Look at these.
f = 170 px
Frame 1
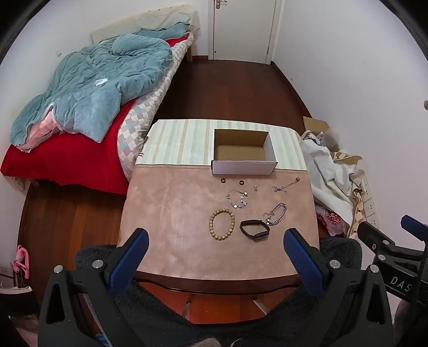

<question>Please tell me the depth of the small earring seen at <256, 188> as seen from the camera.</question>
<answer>The camera is separated from the small earring seen at <256, 188> by 465mm.</answer>
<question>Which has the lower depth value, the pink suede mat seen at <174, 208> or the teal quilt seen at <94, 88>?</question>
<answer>Looking at the pink suede mat seen at <174, 208> and the teal quilt seen at <94, 88>, the camera sits closer to the pink suede mat.</answer>
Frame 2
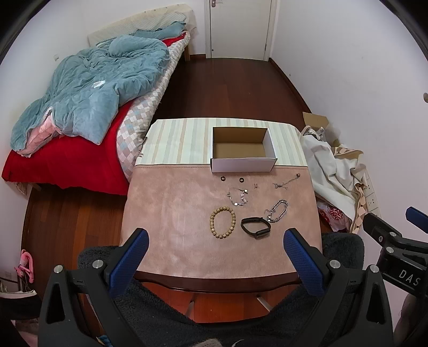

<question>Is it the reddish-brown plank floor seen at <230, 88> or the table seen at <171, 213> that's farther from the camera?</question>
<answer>Between the reddish-brown plank floor seen at <230, 88> and the table seen at <171, 213>, the one lying at greater depth is the reddish-brown plank floor.</answer>
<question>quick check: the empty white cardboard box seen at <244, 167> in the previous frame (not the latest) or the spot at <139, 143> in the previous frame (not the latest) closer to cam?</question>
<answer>From the camera's viewpoint, the closer of the empty white cardboard box seen at <244, 167> in the previous frame (not the latest) and the spot at <139, 143> in the previous frame (not the latest) is the empty white cardboard box seen at <244, 167> in the previous frame (not the latest).</answer>
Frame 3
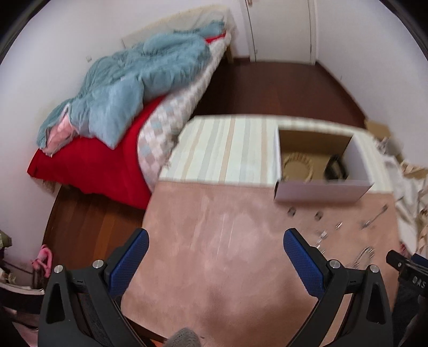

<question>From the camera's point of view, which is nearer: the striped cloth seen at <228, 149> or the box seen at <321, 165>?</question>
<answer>When the striped cloth seen at <228, 149> and the box seen at <321, 165> are compared by distance to the camera, the closer is the box.</answer>
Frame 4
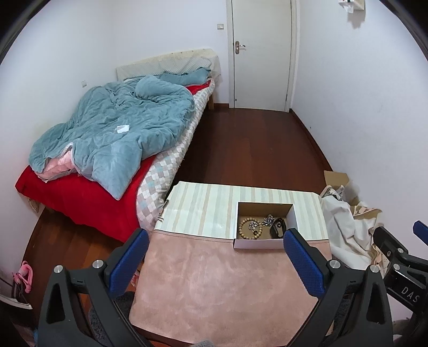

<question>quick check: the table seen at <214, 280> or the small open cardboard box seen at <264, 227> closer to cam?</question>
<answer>Looking at the table seen at <214, 280> and the small open cardboard box seen at <264, 227>, the camera sits closer to the table.</answer>
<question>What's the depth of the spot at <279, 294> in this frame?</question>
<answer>Along the camera's viewing axis, the spot at <279, 294> is 337mm out.</answer>
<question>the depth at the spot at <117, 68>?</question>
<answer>The spot at <117, 68> has a depth from the camera of 1799mm.</answer>
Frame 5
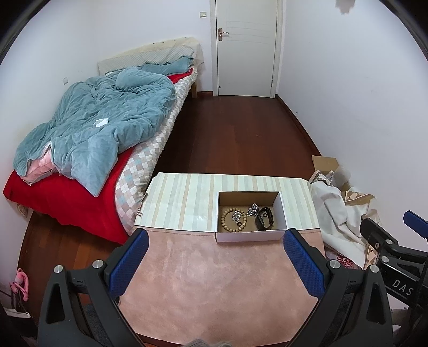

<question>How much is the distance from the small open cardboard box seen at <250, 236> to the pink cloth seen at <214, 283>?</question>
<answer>Between the small open cardboard box seen at <250, 236> and the pink cloth seen at <214, 283>, the distance is 151mm.</answer>
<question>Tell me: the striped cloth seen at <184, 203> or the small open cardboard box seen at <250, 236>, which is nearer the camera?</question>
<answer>Of the striped cloth seen at <184, 203> and the small open cardboard box seen at <250, 236>, the shallower in depth is the small open cardboard box.</answer>
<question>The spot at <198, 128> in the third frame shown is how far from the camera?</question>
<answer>The spot at <198, 128> in the third frame shown has a depth from the camera of 438mm.</answer>
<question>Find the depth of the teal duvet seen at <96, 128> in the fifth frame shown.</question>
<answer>Relative to the camera, the teal duvet seen at <96, 128> in the fifth frame shown sits at a depth of 566mm.</answer>
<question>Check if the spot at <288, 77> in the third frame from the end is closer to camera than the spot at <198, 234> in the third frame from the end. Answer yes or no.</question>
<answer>no</answer>
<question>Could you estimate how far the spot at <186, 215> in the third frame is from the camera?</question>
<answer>The spot at <186, 215> in the third frame sits 306mm from the camera.</answer>
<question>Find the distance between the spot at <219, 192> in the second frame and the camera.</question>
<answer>The spot at <219, 192> in the second frame has a depth from the camera of 457mm.</answer>
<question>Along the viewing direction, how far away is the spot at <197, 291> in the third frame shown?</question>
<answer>The depth of the spot at <197, 291> in the third frame shown is 226mm.</answer>
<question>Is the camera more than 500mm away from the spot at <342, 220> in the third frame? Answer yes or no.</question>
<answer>no</answer>
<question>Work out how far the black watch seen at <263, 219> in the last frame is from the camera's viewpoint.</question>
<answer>Along the camera's viewing axis, the black watch seen at <263, 219> in the last frame is 463mm out.</answer>
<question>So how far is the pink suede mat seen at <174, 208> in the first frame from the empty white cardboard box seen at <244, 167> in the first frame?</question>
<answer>The distance from the pink suede mat seen at <174, 208> in the first frame to the empty white cardboard box seen at <244, 167> in the first frame is 225mm.</answer>
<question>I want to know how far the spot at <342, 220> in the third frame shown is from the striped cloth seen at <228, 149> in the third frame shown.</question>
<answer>The real-world distance between the spot at <342, 220> in the third frame shown and the striped cloth seen at <228, 149> in the third frame shown is approximately 291mm.</answer>
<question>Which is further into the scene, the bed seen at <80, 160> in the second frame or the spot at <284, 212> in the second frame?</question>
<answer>Out of the bed seen at <80, 160> in the second frame and the spot at <284, 212> in the second frame, the one further from the camera is the bed seen at <80, 160> in the second frame.</answer>
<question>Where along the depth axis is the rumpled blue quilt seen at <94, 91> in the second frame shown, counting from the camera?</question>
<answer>From where the picture was taken, the rumpled blue quilt seen at <94, 91> in the second frame shown is about 505mm away.</answer>
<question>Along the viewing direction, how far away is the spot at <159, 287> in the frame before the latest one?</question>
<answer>The z-distance from the camera to the spot at <159, 287> in the frame before the latest one is 364mm.</answer>
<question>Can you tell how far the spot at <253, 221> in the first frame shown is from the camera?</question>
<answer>From where the picture was taken, the spot at <253, 221> in the first frame shown is about 417mm away.</answer>
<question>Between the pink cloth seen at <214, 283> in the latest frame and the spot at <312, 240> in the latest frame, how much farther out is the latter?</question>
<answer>Along the optical axis, the spot at <312, 240> in the latest frame is offset behind the pink cloth seen at <214, 283> in the latest frame by 57mm.</answer>
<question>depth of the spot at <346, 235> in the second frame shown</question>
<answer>From the lens, the spot at <346, 235> in the second frame shown is about 348mm away.</answer>
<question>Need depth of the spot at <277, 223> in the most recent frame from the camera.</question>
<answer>The depth of the spot at <277, 223> in the most recent frame is 440mm.</answer>
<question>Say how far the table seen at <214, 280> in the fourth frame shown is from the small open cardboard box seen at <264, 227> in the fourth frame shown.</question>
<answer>The segment joining the table seen at <214, 280> in the fourth frame shown and the small open cardboard box seen at <264, 227> in the fourth frame shown has a length of 228mm.</answer>
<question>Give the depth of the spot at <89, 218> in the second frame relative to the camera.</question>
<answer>The spot at <89, 218> in the second frame has a depth from the camera of 844mm.</answer>
